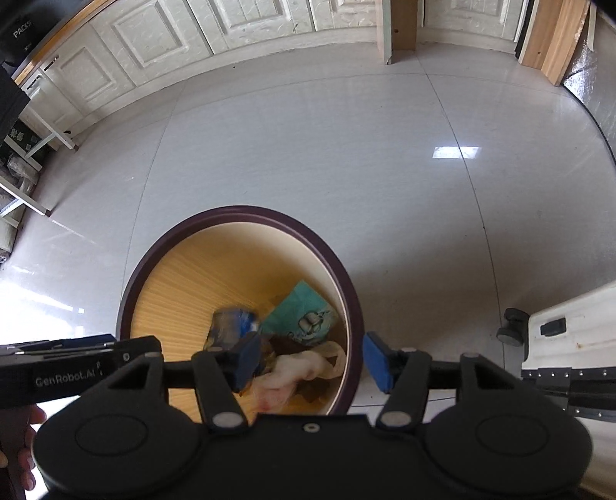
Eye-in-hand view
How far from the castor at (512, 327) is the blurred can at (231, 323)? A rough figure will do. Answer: approximately 43 centimeters
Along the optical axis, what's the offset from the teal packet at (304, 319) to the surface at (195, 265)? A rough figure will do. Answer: approximately -6 centimeters
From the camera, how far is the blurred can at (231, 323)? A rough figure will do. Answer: approximately 37 centimeters
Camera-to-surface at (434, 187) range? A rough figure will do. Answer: approximately 51 centimeters
